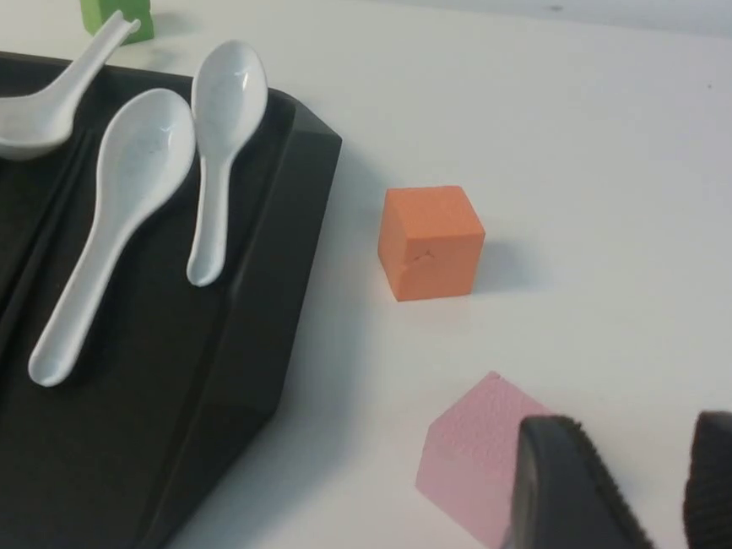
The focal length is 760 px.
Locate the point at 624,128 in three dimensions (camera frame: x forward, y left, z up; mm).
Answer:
(453, -147, 84)

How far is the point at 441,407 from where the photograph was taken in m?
0.284

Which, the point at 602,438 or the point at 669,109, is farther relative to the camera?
the point at 669,109

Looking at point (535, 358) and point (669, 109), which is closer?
point (535, 358)

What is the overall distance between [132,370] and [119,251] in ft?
0.201

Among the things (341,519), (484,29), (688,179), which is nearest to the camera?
(341,519)

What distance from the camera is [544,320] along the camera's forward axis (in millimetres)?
326

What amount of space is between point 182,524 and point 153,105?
8.01 inches

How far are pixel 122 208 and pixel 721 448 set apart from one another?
10.95 inches

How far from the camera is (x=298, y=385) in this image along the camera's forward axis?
285mm

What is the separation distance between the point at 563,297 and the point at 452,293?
0.049m

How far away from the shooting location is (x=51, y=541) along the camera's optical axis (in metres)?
0.225

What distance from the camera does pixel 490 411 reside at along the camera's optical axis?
23.9cm

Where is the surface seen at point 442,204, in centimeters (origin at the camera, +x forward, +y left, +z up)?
(31.9, -3.2, 2.9)

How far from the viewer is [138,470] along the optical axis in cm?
24.7

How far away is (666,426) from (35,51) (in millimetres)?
409

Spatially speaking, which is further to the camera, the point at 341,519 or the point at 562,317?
the point at 562,317

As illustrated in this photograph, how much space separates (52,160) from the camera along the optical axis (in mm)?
371

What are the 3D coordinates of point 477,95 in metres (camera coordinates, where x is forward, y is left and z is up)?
(0.470, -0.067, 0.108)

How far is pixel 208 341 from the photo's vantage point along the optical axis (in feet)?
0.959

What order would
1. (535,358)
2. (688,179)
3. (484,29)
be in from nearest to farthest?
(535,358) < (688,179) < (484,29)

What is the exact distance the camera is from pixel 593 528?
0.094 meters

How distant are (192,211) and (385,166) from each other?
10.8 centimetres
